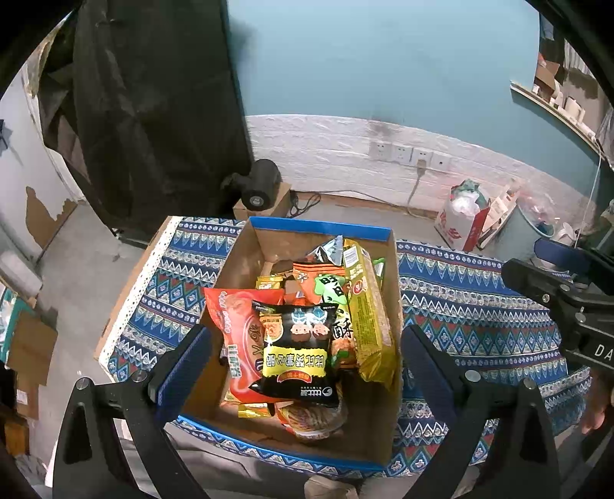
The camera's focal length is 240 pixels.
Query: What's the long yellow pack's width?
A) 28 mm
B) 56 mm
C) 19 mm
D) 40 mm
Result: D)
